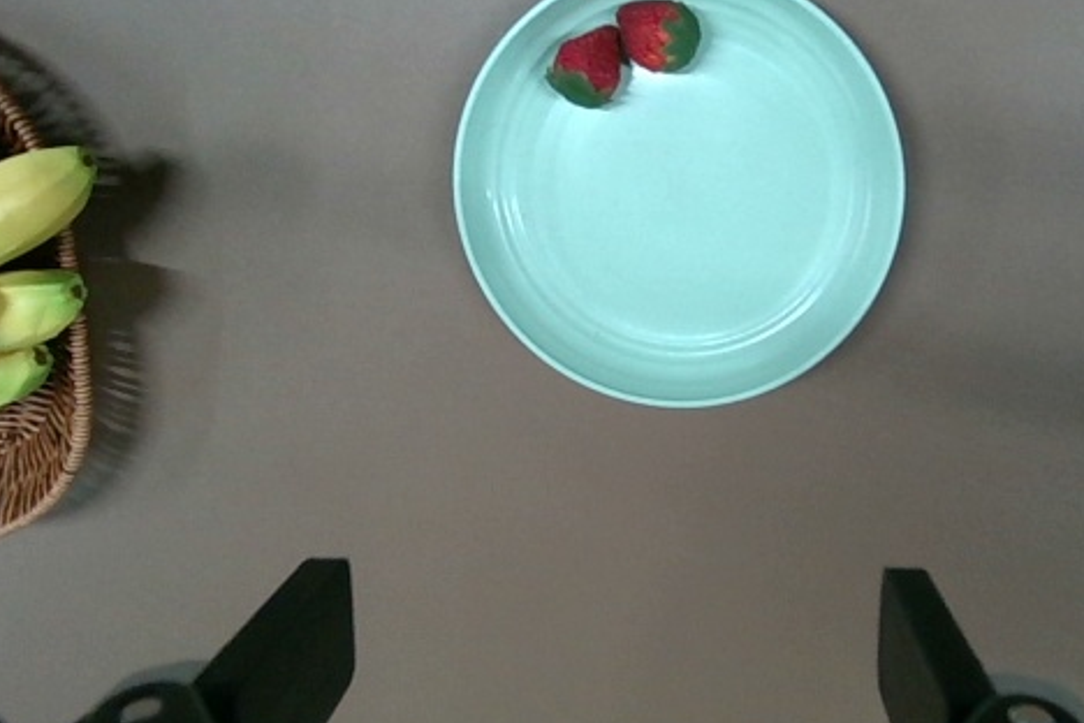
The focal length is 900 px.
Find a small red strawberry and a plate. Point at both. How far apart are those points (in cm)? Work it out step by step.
Small red strawberry: pixel (658, 26), depth ~ 37.2 cm
Plate: pixel (684, 239), depth ~ 41.8 cm
Gap in the image plane ~ 8.7 cm
Depth gap = 41.8 - 37.2 = 4.6 cm
Distance = sqrt(gap in the image plane**2 + depth gap**2) = sqrt(8.7**2 + 4.6**2) = 9.8 cm
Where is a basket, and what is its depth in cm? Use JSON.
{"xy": [1, 466], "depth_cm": 49.0}
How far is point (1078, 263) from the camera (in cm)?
40.5
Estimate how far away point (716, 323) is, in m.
0.424
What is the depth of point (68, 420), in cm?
46.1
